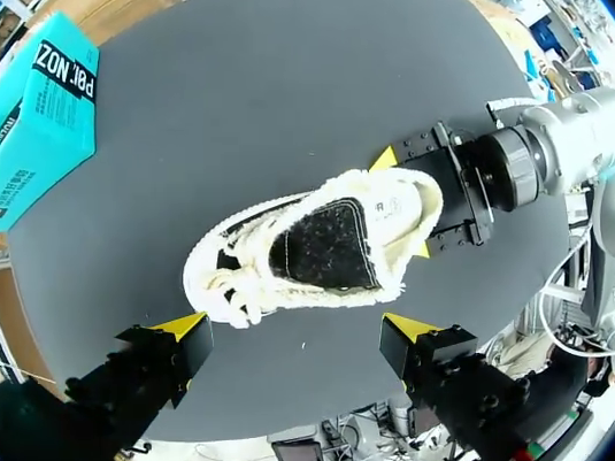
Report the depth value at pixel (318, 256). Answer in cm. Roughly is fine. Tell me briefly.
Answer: The distance from the camera to pixel (318, 256) is 16 centimetres.
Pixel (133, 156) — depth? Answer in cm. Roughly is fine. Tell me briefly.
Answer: The camera sees pixel (133, 156) at a depth of 23 centimetres.
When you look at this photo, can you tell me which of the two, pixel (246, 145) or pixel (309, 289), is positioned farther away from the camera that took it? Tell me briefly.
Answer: Checking pixel (246, 145) against pixel (309, 289), the farther from the camera turns out to be pixel (246, 145).
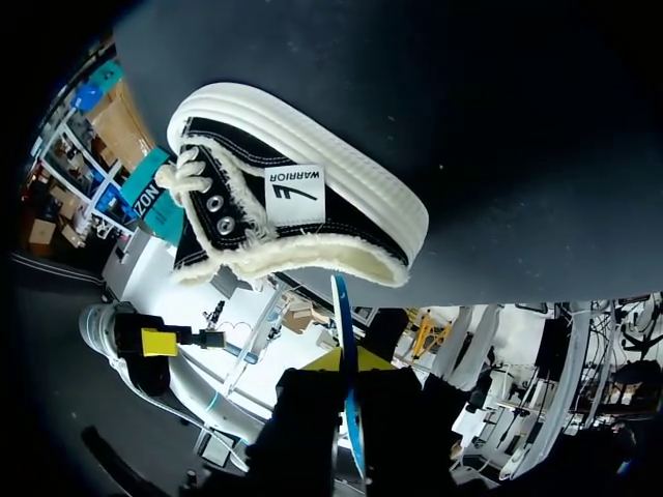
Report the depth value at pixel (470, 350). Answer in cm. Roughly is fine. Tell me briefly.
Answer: The distance from the camera to pixel (470, 350) is 144 centimetres.
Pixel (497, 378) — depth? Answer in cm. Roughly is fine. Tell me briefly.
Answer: The camera sees pixel (497, 378) at a depth of 325 centimetres.
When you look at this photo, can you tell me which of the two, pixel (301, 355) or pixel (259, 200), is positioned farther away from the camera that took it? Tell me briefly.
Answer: Checking pixel (301, 355) against pixel (259, 200), the farther from the camera turns out to be pixel (301, 355).
